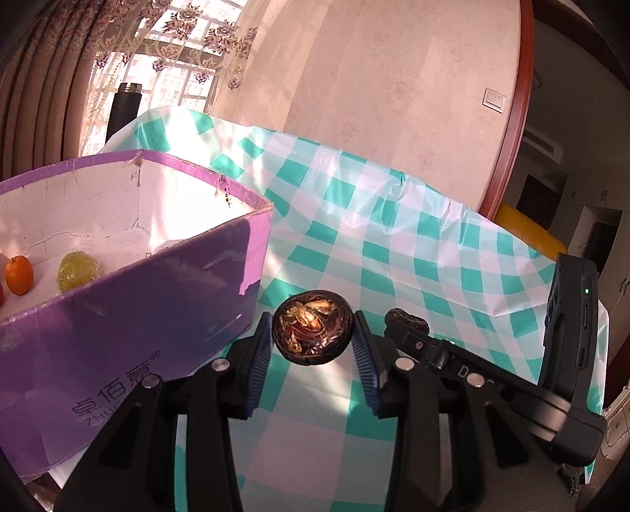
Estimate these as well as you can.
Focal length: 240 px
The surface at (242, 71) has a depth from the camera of 85.3cm.
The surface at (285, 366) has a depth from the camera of 19.2cm.
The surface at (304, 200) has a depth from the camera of 49.8cm.
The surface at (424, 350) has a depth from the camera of 13.8cm.
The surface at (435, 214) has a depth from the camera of 50.2cm.
